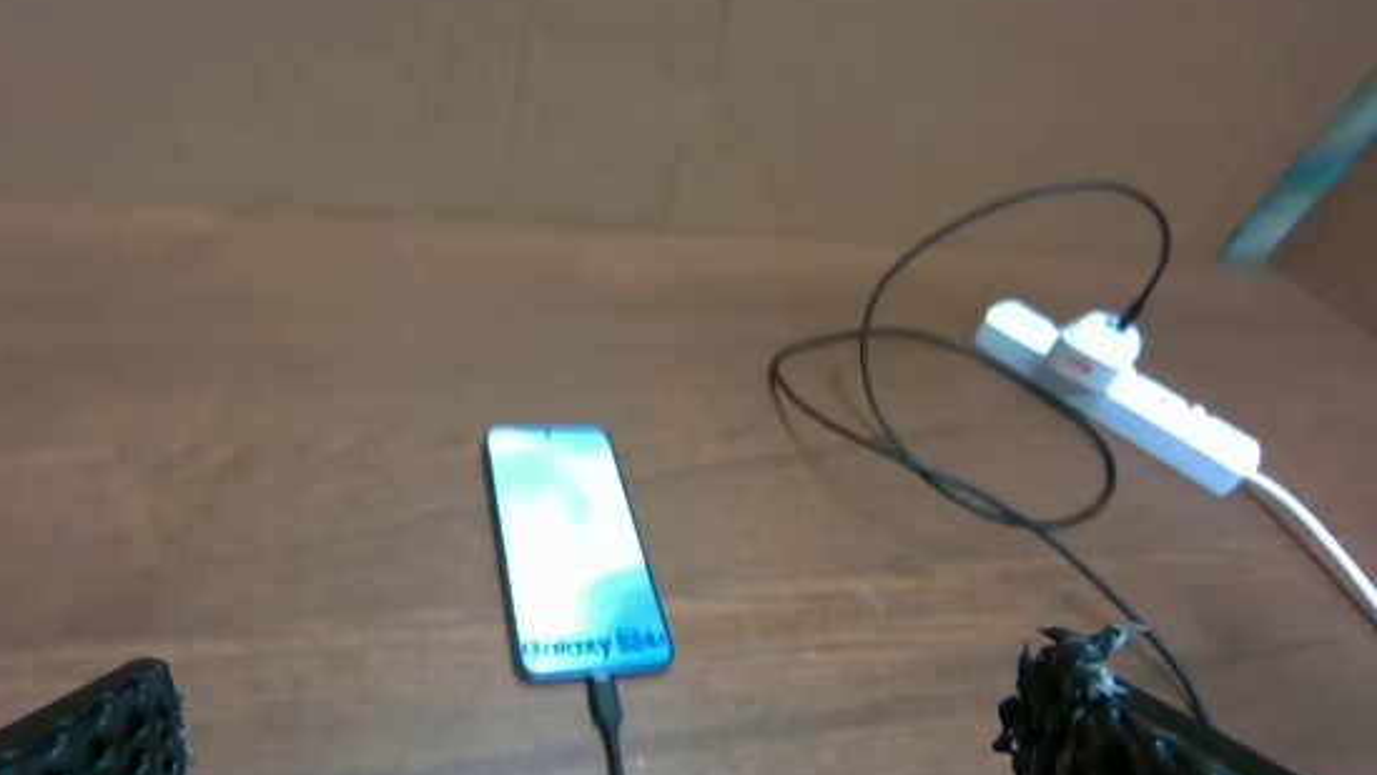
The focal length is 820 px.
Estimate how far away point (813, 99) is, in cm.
67.0
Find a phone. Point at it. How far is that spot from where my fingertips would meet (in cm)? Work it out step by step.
Where the fingertips would meet: pixel (568, 703), depth ≈ 9.5 cm
Phone: pixel (588, 625), depth ≈ 38.8 cm
Forward = object depth - fingertip depth = 38.8 - 9.5 = 29.3 cm
Right of the fingertips ≈ 0.6 cm
Down from the fingertips ≈ 6.6 cm
Total distance = √(forward² + right² + down²) = √(29.3² + 0.6² + 6.6²) = 30.0 cm
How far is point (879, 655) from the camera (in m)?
0.42
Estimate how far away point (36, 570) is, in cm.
36.5
